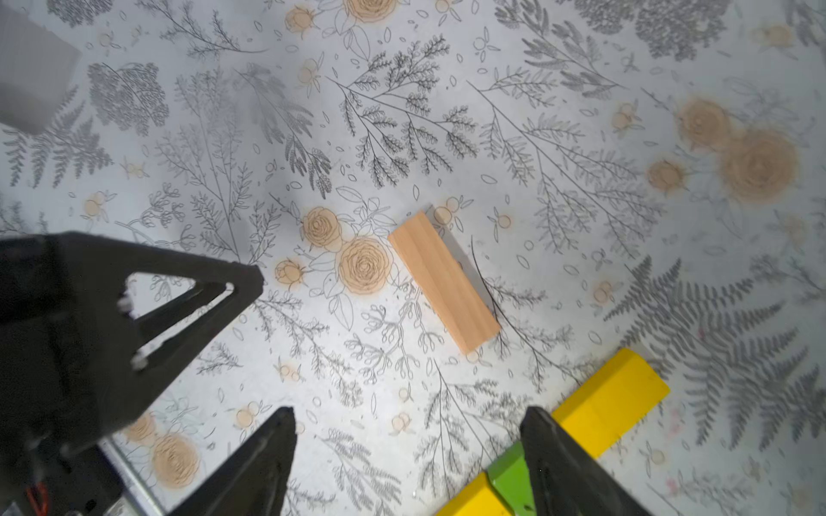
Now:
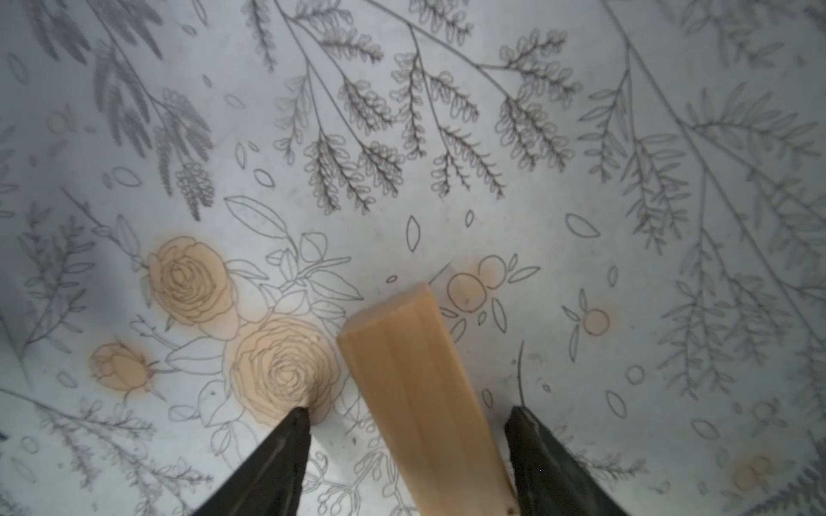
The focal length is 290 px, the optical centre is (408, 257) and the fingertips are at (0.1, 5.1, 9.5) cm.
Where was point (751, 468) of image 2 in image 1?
[601, 289]
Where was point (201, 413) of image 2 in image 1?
[324, 291]
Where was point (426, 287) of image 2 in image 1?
[423, 214]
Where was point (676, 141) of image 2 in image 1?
[521, 139]
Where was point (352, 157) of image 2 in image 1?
[388, 164]
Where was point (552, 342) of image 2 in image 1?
[486, 234]
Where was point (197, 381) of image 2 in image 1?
[323, 274]
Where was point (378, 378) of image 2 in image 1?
[406, 248]
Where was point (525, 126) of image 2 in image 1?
[457, 142]
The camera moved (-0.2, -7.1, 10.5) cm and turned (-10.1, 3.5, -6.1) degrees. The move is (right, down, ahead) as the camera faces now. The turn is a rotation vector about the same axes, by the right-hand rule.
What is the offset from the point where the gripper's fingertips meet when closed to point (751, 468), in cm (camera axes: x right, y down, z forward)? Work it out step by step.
In image 1: (601, 289)
Lens distortion: small
With the camera's turn undone = (601, 289) rotated by (10.1, -3.5, 6.1) degrees = (573, 256)
Disparity in y = 256 − 468 = -212 px
Pixels from centre = 256 − 257 = -1 px
Depth = (focal length × move down − pixels from centre × move ahead) / disparity = (290 × (-7.1) − (-1) × 10.5) / (-212) = (-2059 − (-10.5)) / (-212) = -2048.5 / (-212) = 9.7 cm
Right of the camera ≈ 11.5 cm
Down from the camera ≈ 6.6 cm
From the fingertips = (right, down, depth) − fingertips = (11.5, 6.6, 9.7) − (0.1, 5.1, 9.5) = (11.4, 1.5, 0.2) cm
Is that point where the fingertips would close? no
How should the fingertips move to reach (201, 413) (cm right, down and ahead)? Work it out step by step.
In image 1: (324, 291)
Lens distortion: small
With the camera's turn undone = (324, 291) rotated by (10.1, -3.5, 6.1) degrees = (304, 230)
Disparity in y = 230 − 413 = -183 px
Pixels from centre = 230 − 257 = -27 px
Depth = (focal length × move down − pixels from centre × move ahead) / disparity = (290 × (-7.1) − (-27) × 10.5) / (-183) = (-2059 − (-283.5)) / (-183) = -1775.5 / (-183) = 9.7 cm
Right of the camera ≈ -7.0 cm
Down from the camera ≈ 4.9 cm
From the fingertips = (right, down, depth) − fingertips = (-7.0, 4.9, 9.7) − (0.1, 5.1, 9.5) = (-7.1, -0.2, 0.2) cm
Is that point where the fingertips would close? no
